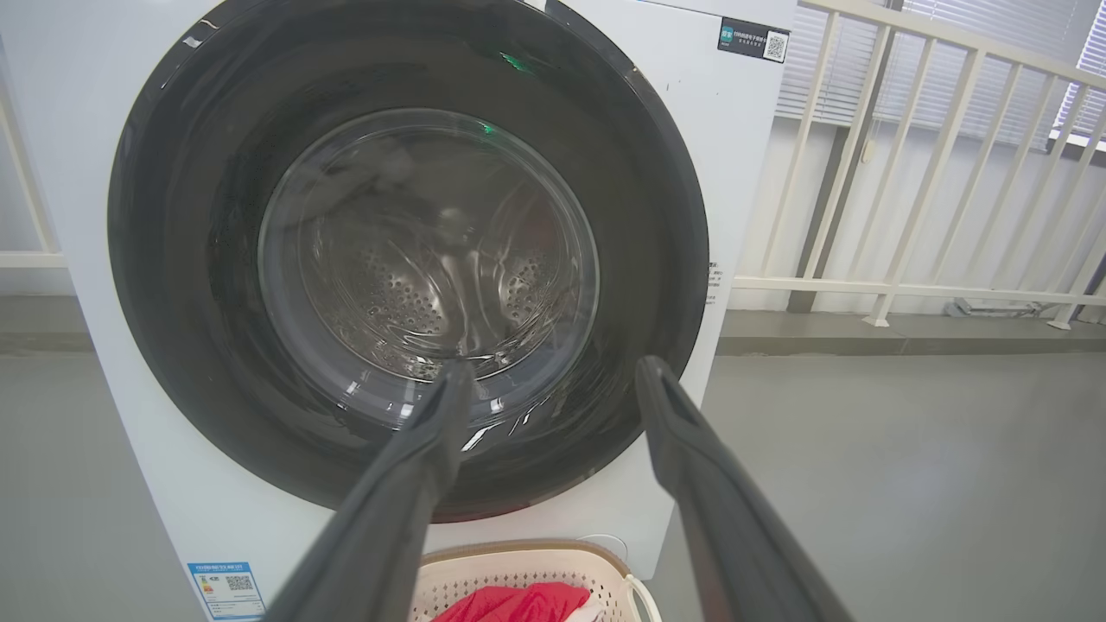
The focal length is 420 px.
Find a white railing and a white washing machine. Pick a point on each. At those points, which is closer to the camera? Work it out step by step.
White railing: at (943, 283), depth ≈ 156.2 cm
White washing machine: at (378, 187), depth ≈ 37.4 cm
Compare the depths: 37.4 < 156.2
Answer: white washing machine
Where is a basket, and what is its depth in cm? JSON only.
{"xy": [524, 562], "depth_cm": 53.5}
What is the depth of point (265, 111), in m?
0.296
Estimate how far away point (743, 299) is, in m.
1.579
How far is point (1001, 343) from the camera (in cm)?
156.5
